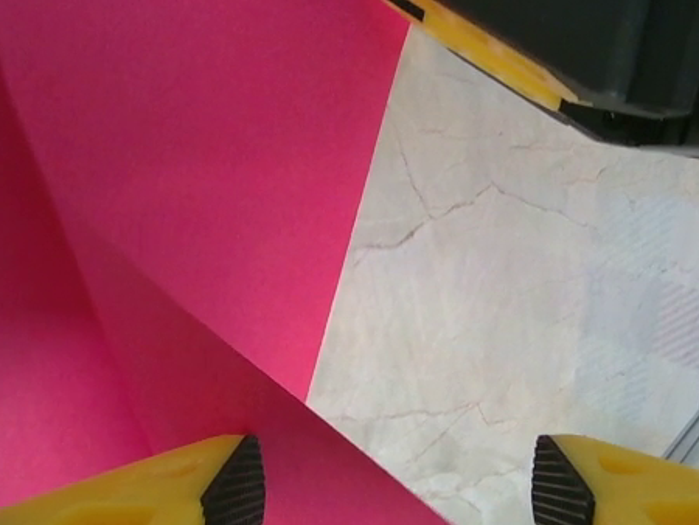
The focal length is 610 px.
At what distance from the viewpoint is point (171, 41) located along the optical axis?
11.8 centimetres

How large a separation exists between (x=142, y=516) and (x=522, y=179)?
0.614ft

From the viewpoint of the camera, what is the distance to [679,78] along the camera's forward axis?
0.282ft

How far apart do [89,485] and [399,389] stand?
0.13m

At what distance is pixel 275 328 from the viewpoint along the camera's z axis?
0.505 feet

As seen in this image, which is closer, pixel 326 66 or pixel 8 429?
pixel 8 429

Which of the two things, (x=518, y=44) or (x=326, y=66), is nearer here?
(x=518, y=44)

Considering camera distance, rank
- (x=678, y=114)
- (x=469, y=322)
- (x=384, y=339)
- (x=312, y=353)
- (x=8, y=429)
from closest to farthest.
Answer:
(x=678, y=114) → (x=8, y=429) → (x=312, y=353) → (x=384, y=339) → (x=469, y=322)

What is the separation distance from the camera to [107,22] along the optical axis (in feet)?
0.36

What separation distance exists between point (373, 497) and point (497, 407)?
0.494 feet

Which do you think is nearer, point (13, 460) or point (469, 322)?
point (13, 460)

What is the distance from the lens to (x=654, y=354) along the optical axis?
1.345 ft

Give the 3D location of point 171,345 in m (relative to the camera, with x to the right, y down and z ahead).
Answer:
(-0.036, 0.017, 0.126)

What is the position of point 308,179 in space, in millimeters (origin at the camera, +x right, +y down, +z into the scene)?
(-10, -20, 150)

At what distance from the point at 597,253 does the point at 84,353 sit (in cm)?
24.7

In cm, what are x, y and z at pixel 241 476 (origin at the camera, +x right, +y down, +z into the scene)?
(-1.5, 3.0, 8.7)

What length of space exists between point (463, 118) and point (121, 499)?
5.97 inches

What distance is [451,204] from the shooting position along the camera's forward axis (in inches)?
7.72

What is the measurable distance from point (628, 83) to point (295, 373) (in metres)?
0.11

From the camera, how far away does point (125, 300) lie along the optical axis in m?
0.12

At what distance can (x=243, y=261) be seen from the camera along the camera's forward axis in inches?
5.59

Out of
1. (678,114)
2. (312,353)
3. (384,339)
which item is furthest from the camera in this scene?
(384,339)

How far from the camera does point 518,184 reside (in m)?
0.22
